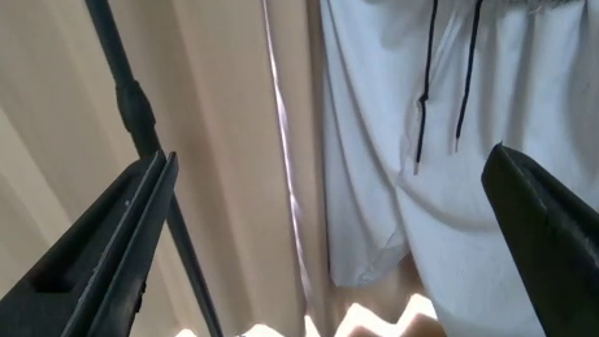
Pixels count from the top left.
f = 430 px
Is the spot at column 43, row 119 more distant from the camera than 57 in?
no
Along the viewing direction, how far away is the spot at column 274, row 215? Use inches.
approximately 30.0 in
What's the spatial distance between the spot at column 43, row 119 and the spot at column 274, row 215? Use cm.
approximately 39.2 cm
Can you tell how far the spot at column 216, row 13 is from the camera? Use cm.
approximately 53.8 cm
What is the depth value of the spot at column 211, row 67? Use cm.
approximately 59.1 cm
